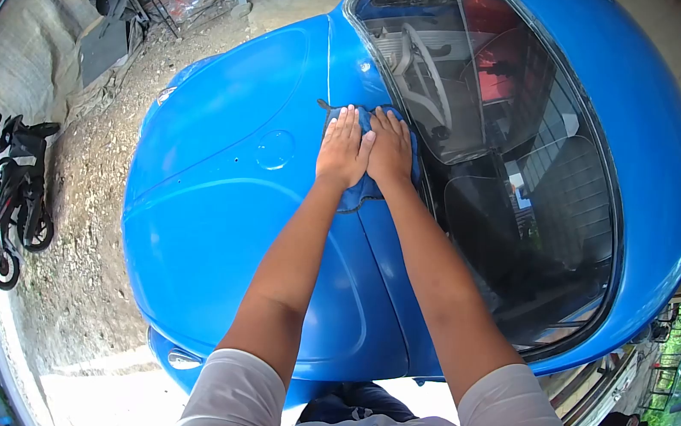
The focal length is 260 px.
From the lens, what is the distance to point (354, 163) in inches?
19.09

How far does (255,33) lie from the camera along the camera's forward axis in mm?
1666

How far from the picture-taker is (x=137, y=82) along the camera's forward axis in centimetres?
155.9

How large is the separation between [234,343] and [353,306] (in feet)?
1.02

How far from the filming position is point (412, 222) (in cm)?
39.3

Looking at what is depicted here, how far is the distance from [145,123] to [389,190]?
1084mm

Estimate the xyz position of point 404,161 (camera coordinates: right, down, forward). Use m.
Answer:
(0.122, -0.099, 0.485)

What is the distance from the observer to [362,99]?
1.822 ft

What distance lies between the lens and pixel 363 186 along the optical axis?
0.52m

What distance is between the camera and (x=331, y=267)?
0.56 meters

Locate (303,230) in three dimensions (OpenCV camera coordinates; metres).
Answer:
(-0.051, 0.025, 0.360)

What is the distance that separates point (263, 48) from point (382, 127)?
50.8 cm

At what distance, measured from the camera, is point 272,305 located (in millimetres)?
286

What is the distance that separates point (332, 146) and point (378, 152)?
0.315 feet

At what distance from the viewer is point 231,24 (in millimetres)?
1687

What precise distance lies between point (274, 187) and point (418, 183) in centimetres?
29.9

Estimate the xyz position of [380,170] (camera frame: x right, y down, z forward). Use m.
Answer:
(0.074, -0.078, 0.477)

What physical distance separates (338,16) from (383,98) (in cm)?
40.1
